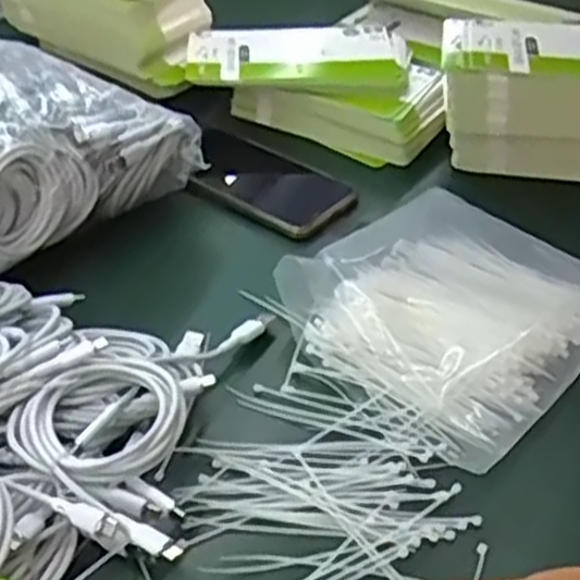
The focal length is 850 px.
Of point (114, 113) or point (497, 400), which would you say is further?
point (114, 113)

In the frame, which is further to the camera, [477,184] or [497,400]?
[477,184]

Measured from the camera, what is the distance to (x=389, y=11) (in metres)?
0.826

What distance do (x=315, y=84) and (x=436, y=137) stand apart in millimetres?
110

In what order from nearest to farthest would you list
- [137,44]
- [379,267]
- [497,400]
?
[497,400] → [379,267] → [137,44]

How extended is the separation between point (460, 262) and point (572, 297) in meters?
0.079

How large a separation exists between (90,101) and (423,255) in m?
0.247

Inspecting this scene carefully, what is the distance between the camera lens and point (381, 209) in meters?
0.639

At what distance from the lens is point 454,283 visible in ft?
1.841

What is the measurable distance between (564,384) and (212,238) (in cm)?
29.9

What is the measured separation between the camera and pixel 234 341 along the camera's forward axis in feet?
1.730

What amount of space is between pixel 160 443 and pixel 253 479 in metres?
0.062

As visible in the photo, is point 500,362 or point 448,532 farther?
point 500,362

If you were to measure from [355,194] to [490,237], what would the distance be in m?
0.110

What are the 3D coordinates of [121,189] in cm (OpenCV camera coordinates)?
(-11.6, -6.9, 60.1)

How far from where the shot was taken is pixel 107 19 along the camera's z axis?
72.5cm

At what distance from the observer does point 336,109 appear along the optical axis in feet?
2.269

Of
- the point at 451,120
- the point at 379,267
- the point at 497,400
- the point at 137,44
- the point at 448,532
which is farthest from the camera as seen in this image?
the point at 137,44

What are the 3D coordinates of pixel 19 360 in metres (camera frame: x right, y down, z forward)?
(-0.140, 0.037, 0.457)

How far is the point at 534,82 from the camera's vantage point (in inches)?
23.28

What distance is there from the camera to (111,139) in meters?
0.568

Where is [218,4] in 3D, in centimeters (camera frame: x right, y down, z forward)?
(-12.5, -50.2, 151.6)

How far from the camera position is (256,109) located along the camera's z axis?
0.739 meters
